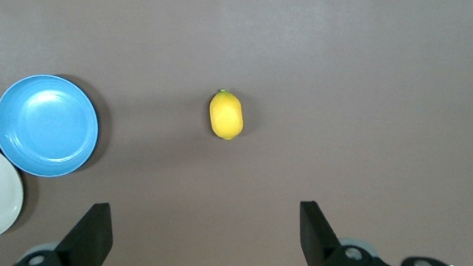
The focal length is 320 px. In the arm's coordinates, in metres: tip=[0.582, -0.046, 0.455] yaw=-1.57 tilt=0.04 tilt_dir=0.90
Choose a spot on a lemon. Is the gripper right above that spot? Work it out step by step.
Lemon: at (224, 107)
Spot straight below the gripper: (227, 103)
Gap right in the image ≈ -0.006 m
Gap up in the image ≈ -0.007 m
Image right, in the arm's axes = (cos(yaw), sin(yaw)) = (cos(-1.57), sin(-1.57)) = (0.001, -1.000)
Image up, in the arm's axes = (-sin(yaw), cos(yaw)) = (1.000, 0.001)
Move = gap right × image right + gap up × image up = -0.006 × (0.001, -1.000) + (-0.007) × (1.000, 0.001) = (-0.007, 0.006) m
New position = tip + move = (0.582, -0.046) + (-0.007, 0.006) = (0.575, -0.040) m
Length of the move = √((-0.007)² + 0.006²) = 0.009 m
Lined up (within 0.02 m)? 0.009 < 0.02, so yes
